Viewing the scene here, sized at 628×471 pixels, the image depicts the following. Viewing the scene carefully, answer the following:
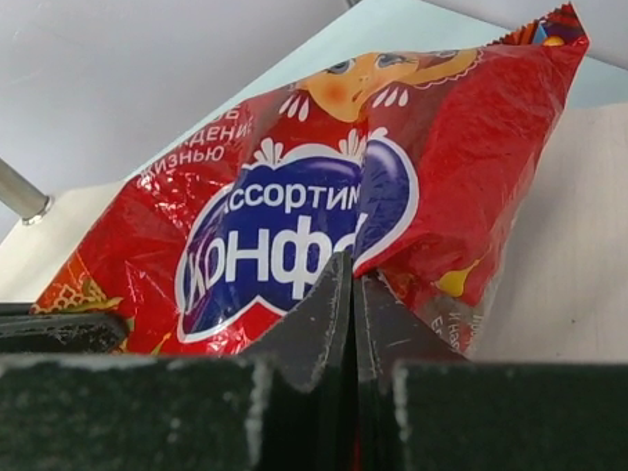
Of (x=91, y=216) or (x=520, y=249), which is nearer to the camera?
(x=520, y=249)

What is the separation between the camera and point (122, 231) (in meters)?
0.205

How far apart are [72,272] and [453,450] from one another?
19.8 centimetres

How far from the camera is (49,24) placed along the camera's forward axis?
517 millimetres

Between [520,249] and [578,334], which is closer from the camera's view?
[578,334]

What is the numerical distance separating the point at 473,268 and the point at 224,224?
7.8 centimetres

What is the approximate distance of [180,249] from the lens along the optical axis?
0.199 m

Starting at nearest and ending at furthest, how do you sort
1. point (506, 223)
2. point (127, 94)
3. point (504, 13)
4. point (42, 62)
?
1. point (506, 223)
2. point (504, 13)
3. point (42, 62)
4. point (127, 94)

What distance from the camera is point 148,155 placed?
621 mm

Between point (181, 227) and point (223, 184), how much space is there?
2.3 cm

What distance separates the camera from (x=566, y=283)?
199 millimetres

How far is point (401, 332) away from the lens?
8.9 centimetres

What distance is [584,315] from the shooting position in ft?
0.619

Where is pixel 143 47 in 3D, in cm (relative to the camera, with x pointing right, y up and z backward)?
(-17.6, 19.4, -56.0)

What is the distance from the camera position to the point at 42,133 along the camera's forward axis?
22.33 inches

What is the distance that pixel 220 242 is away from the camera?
0.172 m

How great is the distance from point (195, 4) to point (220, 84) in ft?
0.296

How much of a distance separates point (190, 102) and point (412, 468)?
618 millimetres

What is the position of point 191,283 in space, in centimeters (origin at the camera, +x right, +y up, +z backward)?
(-4.0, -1.6, -18.5)

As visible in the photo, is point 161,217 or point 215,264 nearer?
point 215,264

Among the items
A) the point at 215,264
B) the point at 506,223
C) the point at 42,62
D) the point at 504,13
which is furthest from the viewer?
the point at 42,62

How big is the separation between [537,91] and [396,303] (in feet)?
0.307

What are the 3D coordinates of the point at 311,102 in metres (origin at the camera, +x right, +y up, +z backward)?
(-0.001, 0.045, -0.181)
